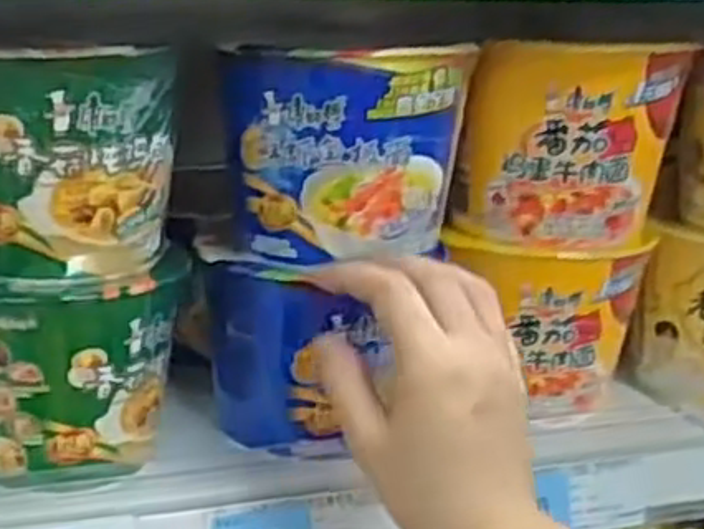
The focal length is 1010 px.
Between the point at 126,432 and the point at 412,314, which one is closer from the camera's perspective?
the point at 412,314

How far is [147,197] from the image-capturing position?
1.536 ft

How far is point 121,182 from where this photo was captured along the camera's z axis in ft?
1.475

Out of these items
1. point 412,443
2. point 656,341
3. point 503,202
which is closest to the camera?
point 412,443

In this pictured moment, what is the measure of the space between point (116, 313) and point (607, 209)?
264 mm

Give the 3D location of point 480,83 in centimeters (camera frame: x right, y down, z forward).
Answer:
(6.5, -9.4, 55.3)

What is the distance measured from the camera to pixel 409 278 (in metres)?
0.419

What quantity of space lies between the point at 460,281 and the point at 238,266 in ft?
0.397

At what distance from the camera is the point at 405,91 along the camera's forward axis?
469 mm

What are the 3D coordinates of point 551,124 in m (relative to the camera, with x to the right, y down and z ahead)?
(0.099, -0.070, 0.542)

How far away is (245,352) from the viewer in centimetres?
52.2

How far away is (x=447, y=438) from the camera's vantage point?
0.390 metres

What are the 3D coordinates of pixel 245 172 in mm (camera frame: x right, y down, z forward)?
(-53, -45, 498)

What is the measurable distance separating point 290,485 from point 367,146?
17.0cm

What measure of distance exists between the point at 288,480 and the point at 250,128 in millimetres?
175

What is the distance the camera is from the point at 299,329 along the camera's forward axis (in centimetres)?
51.0

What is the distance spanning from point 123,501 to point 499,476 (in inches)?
7.25

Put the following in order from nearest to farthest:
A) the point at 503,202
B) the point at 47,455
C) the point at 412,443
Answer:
1. the point at 412,443
2. the point at 47,455
3. the point at 503,202

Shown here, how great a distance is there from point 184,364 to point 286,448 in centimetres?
12.4

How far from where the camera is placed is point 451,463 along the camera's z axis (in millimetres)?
389

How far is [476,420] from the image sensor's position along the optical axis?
0.393 metres

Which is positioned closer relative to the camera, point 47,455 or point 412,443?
point 412,443

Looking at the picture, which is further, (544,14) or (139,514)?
(544,14)
